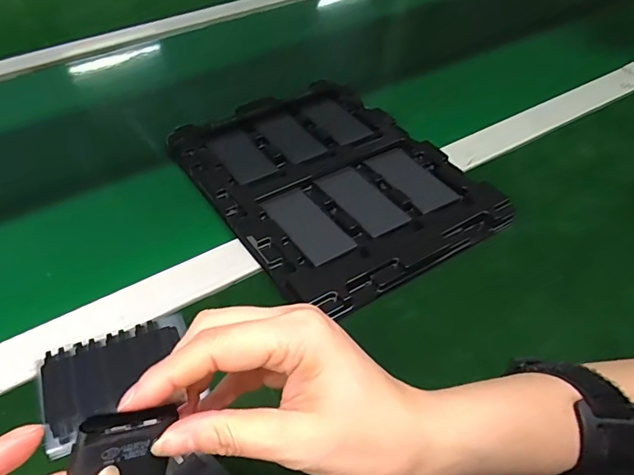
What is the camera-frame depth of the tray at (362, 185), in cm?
45.5
